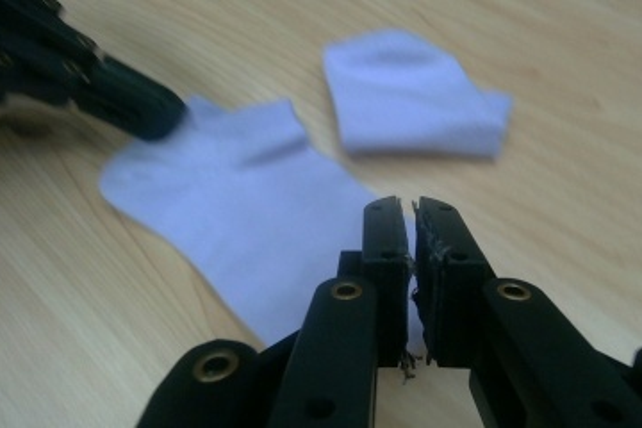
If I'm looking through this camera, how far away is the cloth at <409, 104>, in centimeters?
The camera is 19.6 centimeters from the cloth at <409, 104>.
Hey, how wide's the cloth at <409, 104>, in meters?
Roughly 0.096 meters.
